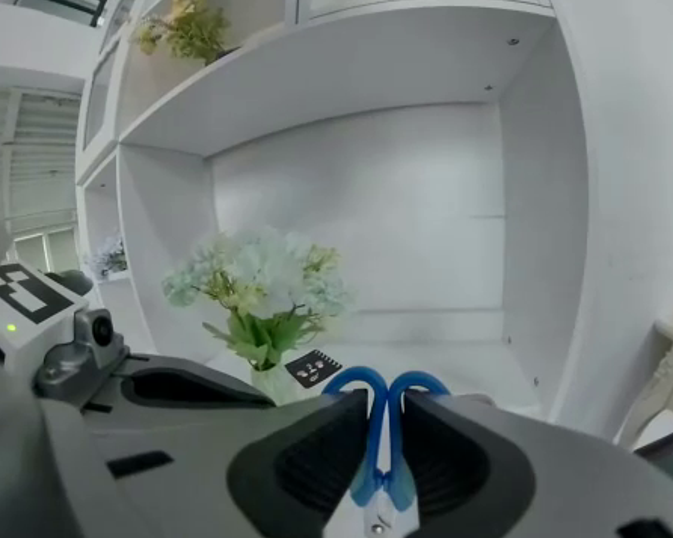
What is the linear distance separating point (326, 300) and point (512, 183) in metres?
0.383

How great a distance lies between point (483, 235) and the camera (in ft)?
1.272

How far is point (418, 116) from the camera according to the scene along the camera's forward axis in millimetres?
383

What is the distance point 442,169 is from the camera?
391mm

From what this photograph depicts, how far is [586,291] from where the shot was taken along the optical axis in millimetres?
146

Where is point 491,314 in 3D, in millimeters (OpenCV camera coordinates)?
(316, 93, 394)

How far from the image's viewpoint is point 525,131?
0.238 m

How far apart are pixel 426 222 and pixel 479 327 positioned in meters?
0.251

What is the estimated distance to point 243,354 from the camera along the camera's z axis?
0.232 meters

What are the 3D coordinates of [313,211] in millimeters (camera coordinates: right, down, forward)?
(-53, -126, 504)

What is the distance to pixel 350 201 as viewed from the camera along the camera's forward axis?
0.469 metres

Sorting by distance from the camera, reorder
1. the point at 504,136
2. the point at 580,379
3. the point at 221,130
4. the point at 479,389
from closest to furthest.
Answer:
the point at 580,379 < the point at 479,389 < the point at 504,136 < the point at 221,130

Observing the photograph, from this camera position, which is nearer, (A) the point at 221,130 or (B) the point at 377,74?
(B) the point at 377,74

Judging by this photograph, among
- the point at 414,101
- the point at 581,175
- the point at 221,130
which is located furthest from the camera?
the point at 221,130

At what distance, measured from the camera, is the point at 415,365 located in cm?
38.3

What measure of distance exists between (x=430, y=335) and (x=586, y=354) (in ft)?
1.020

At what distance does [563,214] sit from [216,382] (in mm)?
361

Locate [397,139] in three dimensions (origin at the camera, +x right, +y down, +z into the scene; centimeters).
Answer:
(11.2, -26.0, 40.9)

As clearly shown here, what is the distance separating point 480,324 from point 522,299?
0.127 metres

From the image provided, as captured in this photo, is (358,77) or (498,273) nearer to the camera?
(358,77)

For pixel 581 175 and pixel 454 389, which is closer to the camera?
pixel 581 175

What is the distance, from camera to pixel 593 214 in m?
0.131

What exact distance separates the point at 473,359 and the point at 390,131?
47.8 centimetres
